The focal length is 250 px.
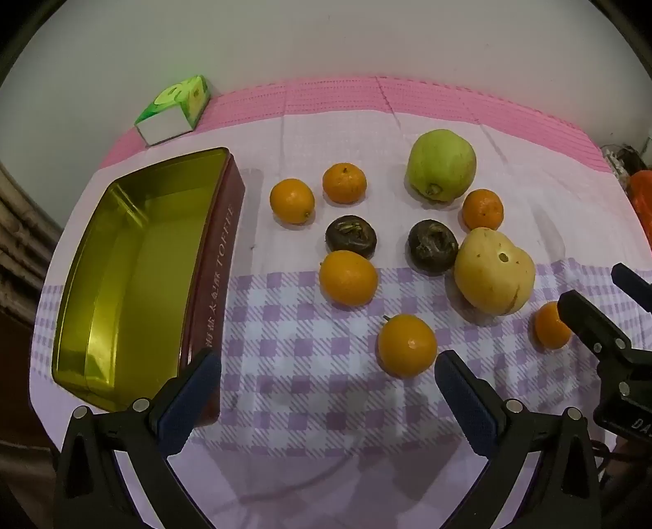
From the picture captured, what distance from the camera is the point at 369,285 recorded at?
164mm

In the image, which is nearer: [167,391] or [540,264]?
[167,391]

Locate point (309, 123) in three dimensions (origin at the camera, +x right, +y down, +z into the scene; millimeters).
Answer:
(-21, -185, 294)

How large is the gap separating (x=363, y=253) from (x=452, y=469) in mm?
177

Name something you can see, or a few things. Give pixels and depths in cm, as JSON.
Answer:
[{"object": "cloth", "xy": [309, 410], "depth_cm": 14.7}, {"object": "oranges", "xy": [407, 345], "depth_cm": 13.5}, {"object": "bench", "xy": [309, 447], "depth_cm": 13.5}, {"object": "open tin", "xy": [132, 278], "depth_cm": 20.1}]

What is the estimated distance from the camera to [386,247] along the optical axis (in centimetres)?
20.2

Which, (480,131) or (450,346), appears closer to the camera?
(450,346)

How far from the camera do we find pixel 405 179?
23.8 centimetres

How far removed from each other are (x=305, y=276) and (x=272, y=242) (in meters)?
0.044

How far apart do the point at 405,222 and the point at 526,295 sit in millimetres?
119

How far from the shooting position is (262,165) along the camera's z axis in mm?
258

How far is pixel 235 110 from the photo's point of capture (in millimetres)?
337

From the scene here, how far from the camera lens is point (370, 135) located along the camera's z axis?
0.903 feet

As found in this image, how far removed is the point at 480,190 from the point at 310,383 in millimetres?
211

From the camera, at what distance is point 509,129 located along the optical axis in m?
0.300

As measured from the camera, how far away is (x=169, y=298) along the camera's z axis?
190 mm

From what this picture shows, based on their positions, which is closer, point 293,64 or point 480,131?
point 480,131

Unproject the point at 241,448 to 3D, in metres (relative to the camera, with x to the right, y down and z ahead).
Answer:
(-0.059, 0.126, 0.134)
